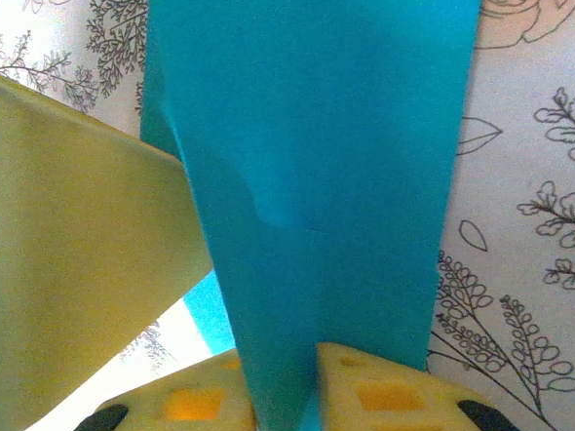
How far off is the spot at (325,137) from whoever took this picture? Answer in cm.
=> around 8.5 cm
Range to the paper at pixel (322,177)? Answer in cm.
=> around 8.6 cm
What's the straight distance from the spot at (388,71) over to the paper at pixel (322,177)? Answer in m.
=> around 0.026 m
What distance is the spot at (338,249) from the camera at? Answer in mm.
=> around 86 mm
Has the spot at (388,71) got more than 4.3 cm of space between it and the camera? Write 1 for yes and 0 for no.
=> 1
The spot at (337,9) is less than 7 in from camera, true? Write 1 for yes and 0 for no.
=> 1
